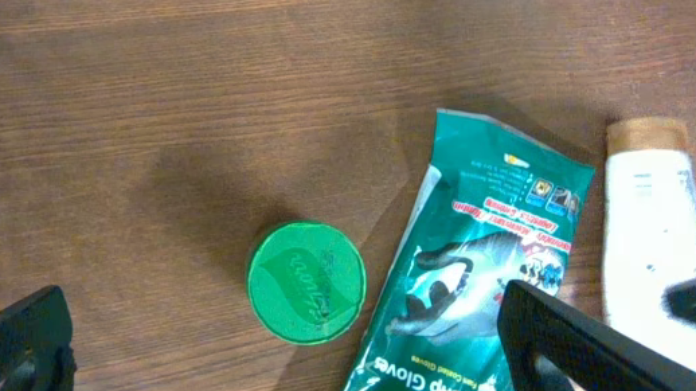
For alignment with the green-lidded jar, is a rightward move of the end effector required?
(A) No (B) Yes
B

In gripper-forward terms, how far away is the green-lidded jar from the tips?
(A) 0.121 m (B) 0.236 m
A

